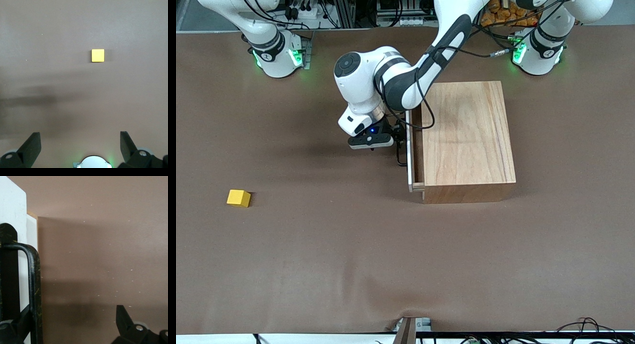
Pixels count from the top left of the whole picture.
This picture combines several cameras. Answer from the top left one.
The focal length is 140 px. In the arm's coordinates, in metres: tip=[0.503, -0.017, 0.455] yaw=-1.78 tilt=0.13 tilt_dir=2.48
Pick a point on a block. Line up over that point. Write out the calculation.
Block: pixel (98, 55)
Going straight down, the gripper lands at: (91, 74)
Gap right in the image ≈ 0.028 m
Gap up in the image ≈ 0.082 m
Image right, in the arm's axes = (cos(yaw), sin(yaw)) = (cos(-1.78), sin(-1.78)) = (-0.208, -0.978)
Image up, in the arm's axes = (-sin(yaw), cos(yaw)) = (0.978, -0.208)
Move = gap right · image right + gap up · image up = 0.028 · (-0.208, -0.978) + 0.082 · (0.978, -0.208) = (0.074, -0.044) m
Goal = tip + move = (0.503, -0.017) + (0.074, -0.044) = (0.577, -0.061) m
Distance to move = √(0.074² + (-0.044)²) = 0.086 m
Lined up already (within 0.02 m)? 0.086 ≥ 0.02, so no
